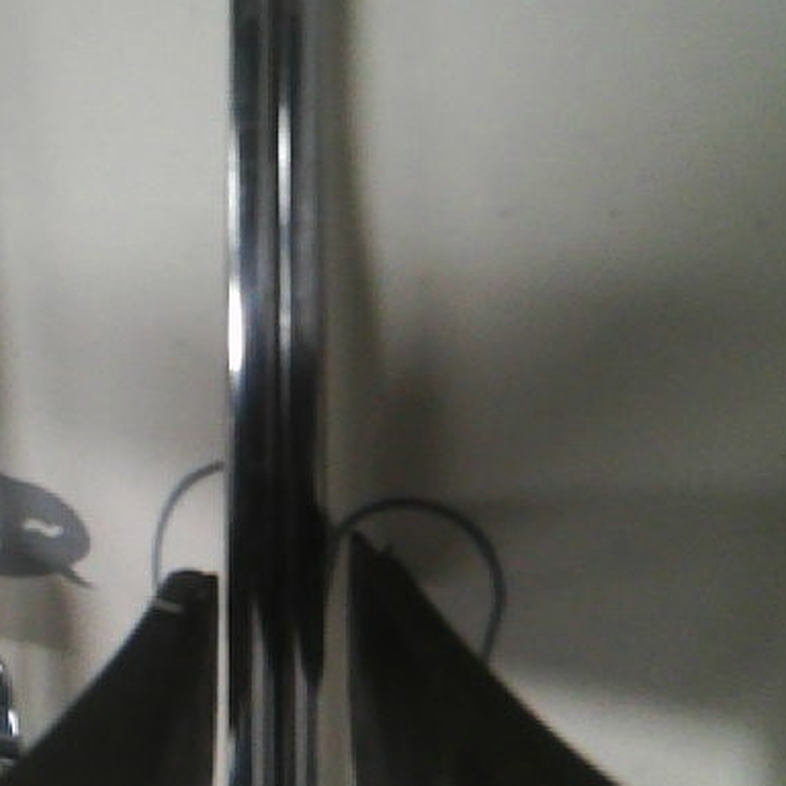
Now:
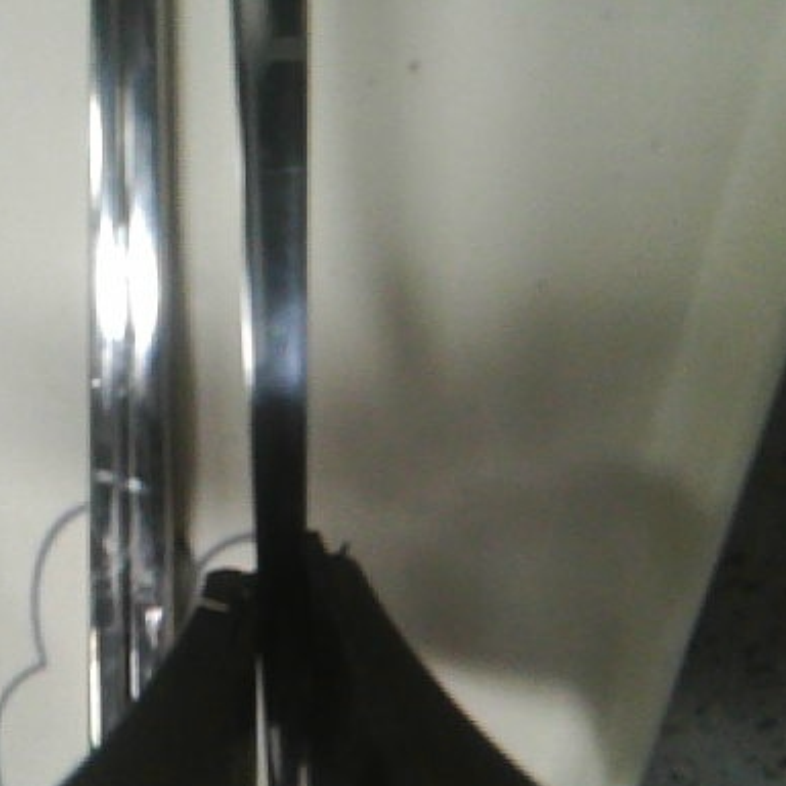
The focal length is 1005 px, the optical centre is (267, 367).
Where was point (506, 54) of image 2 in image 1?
out of view
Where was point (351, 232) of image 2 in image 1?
[525, 170]
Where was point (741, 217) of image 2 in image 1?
out of view
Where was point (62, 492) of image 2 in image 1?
[184, 455]
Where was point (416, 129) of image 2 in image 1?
[612, 48]
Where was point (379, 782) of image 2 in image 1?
on the gripper
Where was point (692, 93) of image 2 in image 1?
out of view
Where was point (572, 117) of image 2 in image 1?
out of view
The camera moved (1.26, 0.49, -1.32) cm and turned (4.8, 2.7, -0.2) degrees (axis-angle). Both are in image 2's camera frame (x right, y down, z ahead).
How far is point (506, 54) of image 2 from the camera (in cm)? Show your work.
Match in image 1: out of view, so can't triangulate
Estimated depth ≈ 11.6 cm
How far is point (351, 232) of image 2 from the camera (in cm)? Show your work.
Match in image 1: (525, 170)
Lens distortion: small
With the camera's turn undone = (525, 170) rotated by (-4.8, -2.7, 0.2) degrees = (473, 259)
Shift in x = 473 − 351 = 122 px
Pixels from centre = 473 − 267 = 206 px
Depth = (focal length × move right − pixels from centre × move ahead) ÷ shift = (1005 × 1.26 − 206 × (-1.32)) ÷ 122 = (1266.3 − (-271.92)) ÷ 122 = 1538.22 ÷ 122 = 12.6 cm
